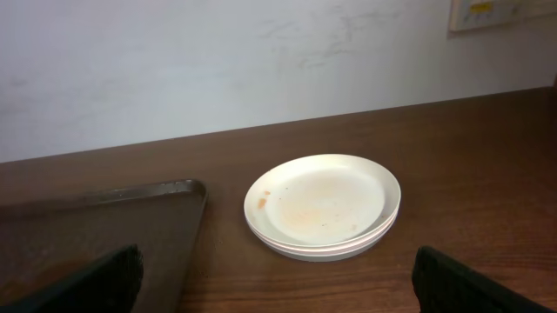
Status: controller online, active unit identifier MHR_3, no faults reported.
<question>Checking: how far is the wall at pixel column 218, row 69 from my camera right now?</question>
<answer>Approximately 57.5 centimeters</answer>
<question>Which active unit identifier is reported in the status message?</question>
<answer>The reported active unit identifier is MHR_3.</answer>
<question>What's the range from the camera to the spot at pixel column 154, row 54?</question>
<answer>Approximately 56.2 centimeters</answer>
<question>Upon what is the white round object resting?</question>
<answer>It is resting on a dark brown wooden surface.</answer>
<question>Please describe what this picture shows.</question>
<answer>The picture shows white round dishware and a dark tray on a brown wooden surface against a pale wall, with dark gripper fingers visible at the lower edges.</answer>
<question>Measure the wall at pixel column 218, row 69 to the spot at pixel column 154, row 54, straight line.</question>
<answer>Approximately 13.1 centimeters</answer>
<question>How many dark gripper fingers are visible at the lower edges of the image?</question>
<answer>Two gripper fingers</answer>
